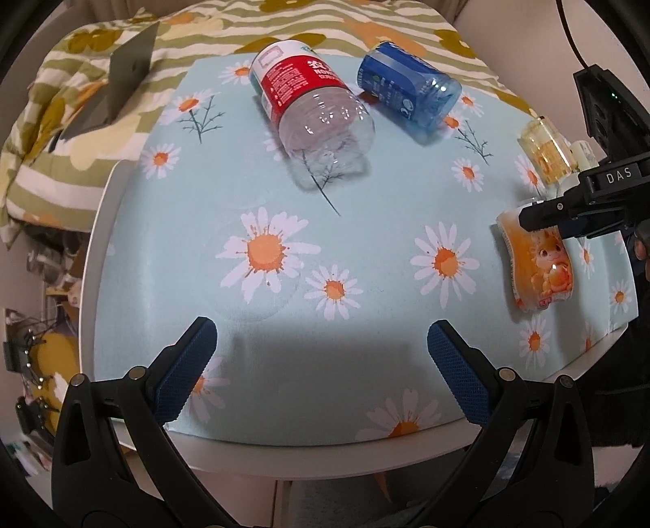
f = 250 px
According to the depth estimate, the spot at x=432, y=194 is 0.20 m from the camera.
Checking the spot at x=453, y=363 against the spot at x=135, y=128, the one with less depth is the spot at x=453, y=363.
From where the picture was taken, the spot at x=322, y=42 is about 0.50 m away.
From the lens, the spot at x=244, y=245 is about 0.16 m away.
